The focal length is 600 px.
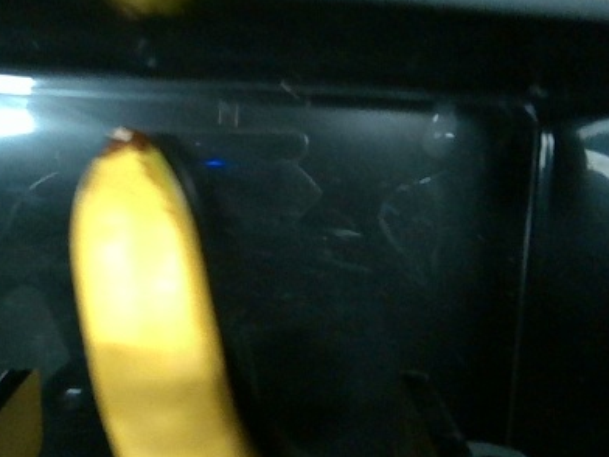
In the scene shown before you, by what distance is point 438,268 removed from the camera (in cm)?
21.6

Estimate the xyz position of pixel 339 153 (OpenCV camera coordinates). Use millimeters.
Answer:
(12, -26, 204)

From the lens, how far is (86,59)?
172 millimetres

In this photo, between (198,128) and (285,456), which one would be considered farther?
(285,456)

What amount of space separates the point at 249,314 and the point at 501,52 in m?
0.118

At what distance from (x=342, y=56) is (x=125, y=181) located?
2.65 inches

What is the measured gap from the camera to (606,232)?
0.656 ft

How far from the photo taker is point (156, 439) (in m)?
0.164

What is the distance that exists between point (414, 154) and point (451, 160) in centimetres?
1.3

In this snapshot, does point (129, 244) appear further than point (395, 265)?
No

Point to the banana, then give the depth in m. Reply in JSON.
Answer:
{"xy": [149, 342], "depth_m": 0.161}

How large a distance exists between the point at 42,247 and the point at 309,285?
9.1 cm

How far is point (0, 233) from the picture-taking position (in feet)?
0.638

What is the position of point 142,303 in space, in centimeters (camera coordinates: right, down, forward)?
(-4.3, 2.0, 16.0)

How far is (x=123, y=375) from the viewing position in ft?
0.532

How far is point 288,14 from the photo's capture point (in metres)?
0.114

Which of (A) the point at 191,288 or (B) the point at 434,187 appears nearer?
(A) the point at 191,288

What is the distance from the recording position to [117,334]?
160 mm
